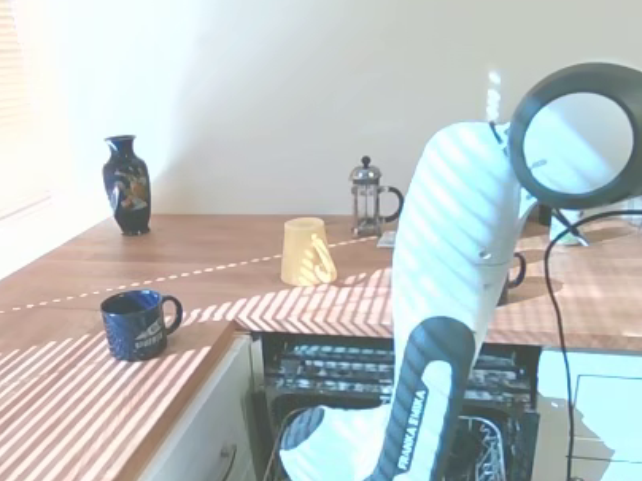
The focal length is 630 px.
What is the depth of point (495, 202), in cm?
54.8
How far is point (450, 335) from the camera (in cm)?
56.2
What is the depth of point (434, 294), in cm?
57.6
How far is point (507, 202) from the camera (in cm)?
55.2
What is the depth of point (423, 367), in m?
0.571
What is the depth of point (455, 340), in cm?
56.2
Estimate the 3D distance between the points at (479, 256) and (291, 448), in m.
0.298
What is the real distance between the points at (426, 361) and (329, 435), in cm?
18.1
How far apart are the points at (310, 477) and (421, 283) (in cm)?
26.3
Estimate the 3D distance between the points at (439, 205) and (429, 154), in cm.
5.0
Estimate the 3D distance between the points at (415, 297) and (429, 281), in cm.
2.0
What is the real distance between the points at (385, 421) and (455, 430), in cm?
12.4
